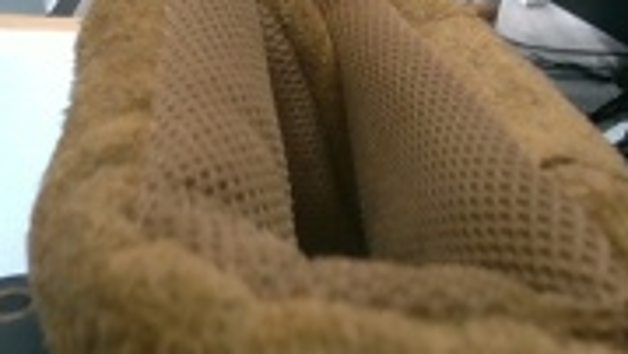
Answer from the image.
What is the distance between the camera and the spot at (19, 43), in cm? Maybe 37.4cm.
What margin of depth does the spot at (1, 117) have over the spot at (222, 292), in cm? 26.2cm behind.
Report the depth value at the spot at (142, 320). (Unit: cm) About 5.7cm.
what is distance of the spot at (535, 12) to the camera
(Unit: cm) 189.9cm.
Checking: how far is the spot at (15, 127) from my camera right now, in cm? Looks like 31.3cm.
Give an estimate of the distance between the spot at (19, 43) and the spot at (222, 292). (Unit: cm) It's about 35.6cm.
